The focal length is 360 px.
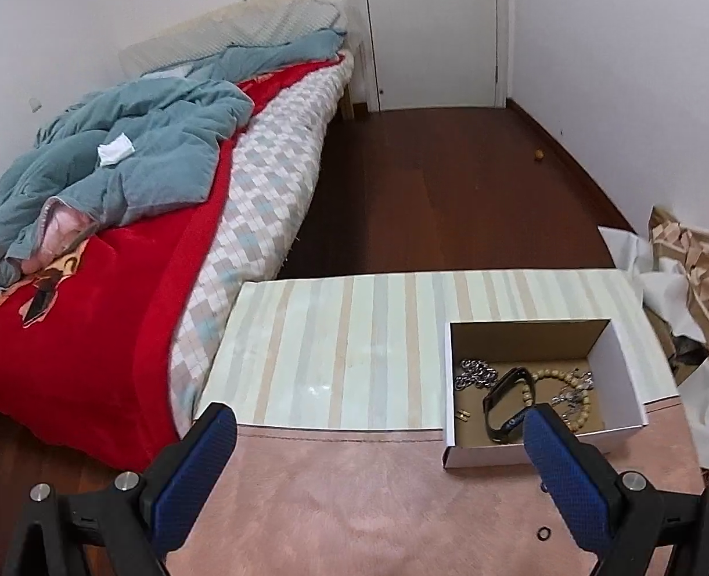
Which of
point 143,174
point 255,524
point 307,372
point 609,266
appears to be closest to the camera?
point 255,524

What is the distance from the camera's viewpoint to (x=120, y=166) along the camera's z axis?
1.985ft

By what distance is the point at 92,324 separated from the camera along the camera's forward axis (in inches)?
15.82

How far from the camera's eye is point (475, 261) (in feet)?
3.575

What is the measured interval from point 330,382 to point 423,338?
0.378 ft

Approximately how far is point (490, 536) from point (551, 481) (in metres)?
0.232

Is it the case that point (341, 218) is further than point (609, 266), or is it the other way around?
point (341, 218)

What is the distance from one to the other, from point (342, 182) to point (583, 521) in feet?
5.148

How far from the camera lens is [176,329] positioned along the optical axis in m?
0.398

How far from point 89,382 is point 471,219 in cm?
123.1

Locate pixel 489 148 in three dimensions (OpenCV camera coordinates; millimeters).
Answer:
(678, -724, 1633)

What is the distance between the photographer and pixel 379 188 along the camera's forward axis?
1457 millimetres

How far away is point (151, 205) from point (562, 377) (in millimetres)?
704

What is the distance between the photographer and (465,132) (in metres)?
1.807

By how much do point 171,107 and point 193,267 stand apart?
2.087ft

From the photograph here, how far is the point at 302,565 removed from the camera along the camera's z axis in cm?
24.2

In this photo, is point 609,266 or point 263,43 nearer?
point 609,266

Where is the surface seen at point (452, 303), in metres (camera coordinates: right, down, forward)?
(0.119, 0.019, 0.424)

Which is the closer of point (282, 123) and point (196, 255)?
point (196, 255)

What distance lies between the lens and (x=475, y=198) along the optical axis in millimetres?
1334

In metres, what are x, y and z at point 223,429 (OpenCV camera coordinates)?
(-0.042, 0.045, 0.102)

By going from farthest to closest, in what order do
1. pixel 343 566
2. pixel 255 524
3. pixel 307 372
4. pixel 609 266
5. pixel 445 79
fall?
pixel 445 79
pixel 609 266
pixel 307 372
pixel 255 524
pixel 343 566

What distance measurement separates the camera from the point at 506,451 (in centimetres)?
24.3
